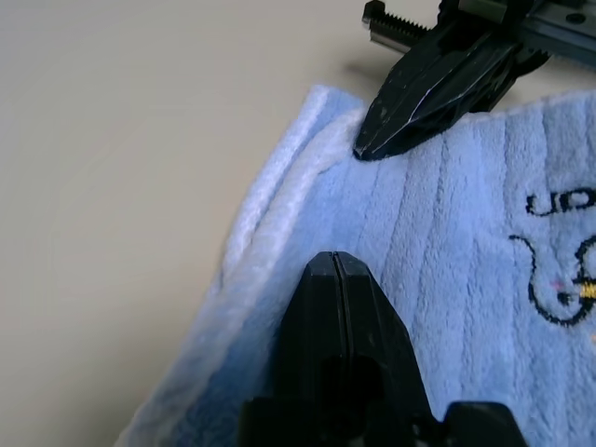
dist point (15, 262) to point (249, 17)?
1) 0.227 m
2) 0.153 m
1
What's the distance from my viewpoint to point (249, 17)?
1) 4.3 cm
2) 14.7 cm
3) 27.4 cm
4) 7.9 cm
3
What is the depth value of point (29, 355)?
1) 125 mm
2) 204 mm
1
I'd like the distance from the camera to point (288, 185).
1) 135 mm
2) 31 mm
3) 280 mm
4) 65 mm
1
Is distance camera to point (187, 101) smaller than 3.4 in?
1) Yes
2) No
2
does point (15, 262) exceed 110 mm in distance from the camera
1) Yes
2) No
1
